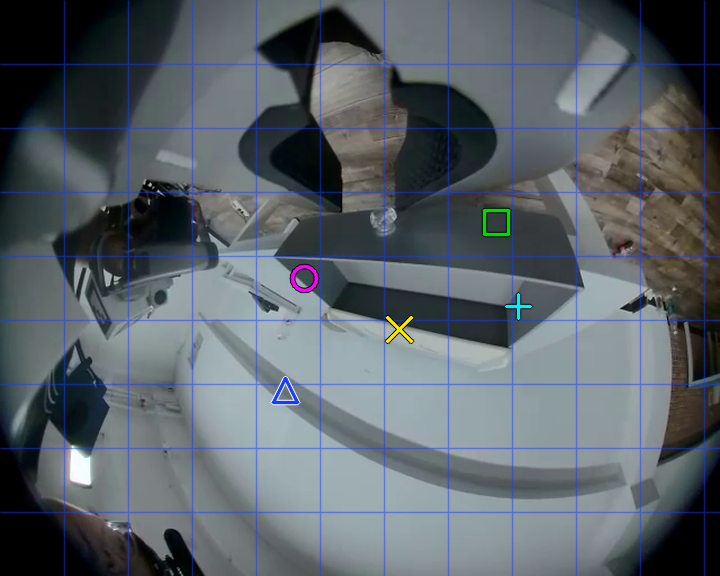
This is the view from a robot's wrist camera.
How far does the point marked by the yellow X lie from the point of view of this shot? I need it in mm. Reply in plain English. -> Estimated at 204 millimeters.
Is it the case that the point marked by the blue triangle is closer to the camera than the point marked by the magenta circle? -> No.
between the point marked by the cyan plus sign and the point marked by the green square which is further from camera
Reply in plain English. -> It's the point marked by the cyan plus sign.
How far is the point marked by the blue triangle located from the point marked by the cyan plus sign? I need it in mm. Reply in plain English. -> That's roughly 1644 millimeters.
